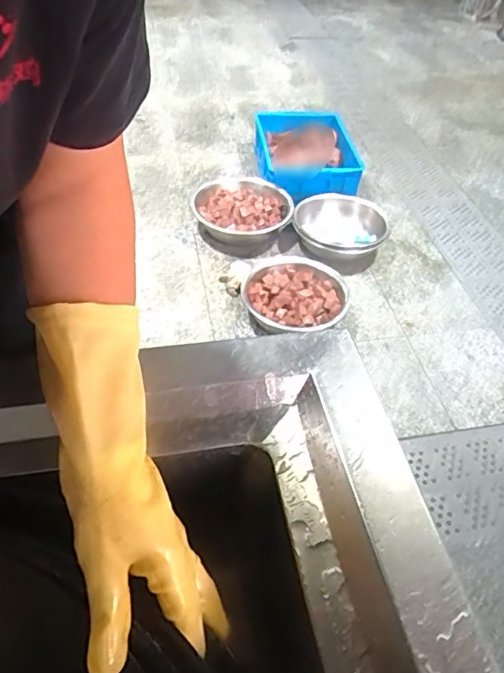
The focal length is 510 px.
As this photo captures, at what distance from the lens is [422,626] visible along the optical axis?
32.4 cm

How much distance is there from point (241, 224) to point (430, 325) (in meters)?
0.78

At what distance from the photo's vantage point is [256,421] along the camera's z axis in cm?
45.8

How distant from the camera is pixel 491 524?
4.152ft

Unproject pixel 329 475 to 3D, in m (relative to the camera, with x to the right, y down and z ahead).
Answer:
(0.062, 0.111, 0.411)

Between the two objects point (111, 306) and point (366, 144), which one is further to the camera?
point (366, 144)

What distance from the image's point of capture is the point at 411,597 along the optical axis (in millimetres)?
338

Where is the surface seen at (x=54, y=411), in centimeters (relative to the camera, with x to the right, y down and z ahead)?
(-14.5, 5.5, 37.8)

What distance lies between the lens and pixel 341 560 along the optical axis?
14.56 inches

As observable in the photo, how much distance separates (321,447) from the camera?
426mm

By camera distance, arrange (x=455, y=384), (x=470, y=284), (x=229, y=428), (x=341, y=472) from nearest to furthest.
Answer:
(x=341, y=472)
(x=229, y=428)
(x=455, y=384)
(x=470, y=284)

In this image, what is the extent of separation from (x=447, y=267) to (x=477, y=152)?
3.267 ft

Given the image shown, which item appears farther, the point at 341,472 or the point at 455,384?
the point at 455,384

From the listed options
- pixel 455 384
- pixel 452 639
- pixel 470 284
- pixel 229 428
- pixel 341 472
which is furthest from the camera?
pixel 470 284

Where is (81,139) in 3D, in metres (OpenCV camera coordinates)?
(-0.111, -0.128, 0.335)

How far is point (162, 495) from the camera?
1.252 feet

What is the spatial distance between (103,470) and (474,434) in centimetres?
128.7

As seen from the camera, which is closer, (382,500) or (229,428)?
(382,500)

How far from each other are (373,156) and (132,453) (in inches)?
97.14

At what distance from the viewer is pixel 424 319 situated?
5.611 ft

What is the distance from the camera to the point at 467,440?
4.581ft

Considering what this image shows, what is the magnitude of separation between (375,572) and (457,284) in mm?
1640

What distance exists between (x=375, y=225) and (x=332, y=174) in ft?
1.10
